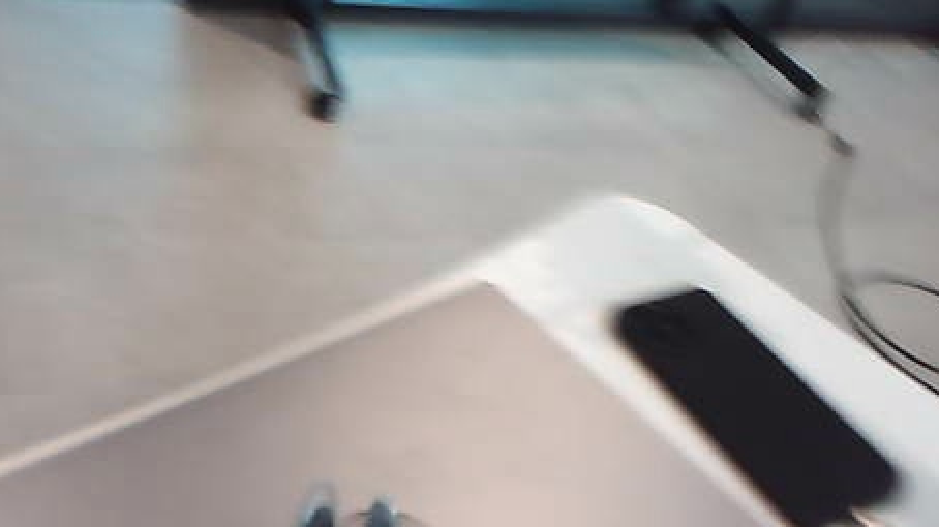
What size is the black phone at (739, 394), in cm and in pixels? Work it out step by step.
Physical span ~ 15.8 cm
Endpoints: (647, 302), (854, 508)
Apparent span = sqrt((854 - 647)**2 + (508 - 302)**2) = 292 px
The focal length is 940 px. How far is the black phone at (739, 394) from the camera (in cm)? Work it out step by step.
Distance = focal length * physical span / apparent span = 940 * 15.8 / 292 = 50.9 cm
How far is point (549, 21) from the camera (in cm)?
263.9
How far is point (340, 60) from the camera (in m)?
2.25
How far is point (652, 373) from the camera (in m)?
0.53
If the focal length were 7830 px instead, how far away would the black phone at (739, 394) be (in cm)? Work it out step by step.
Distance = focal length * physical span / apparent span = 7830 * 15.8 / 292 = 423.7 cm
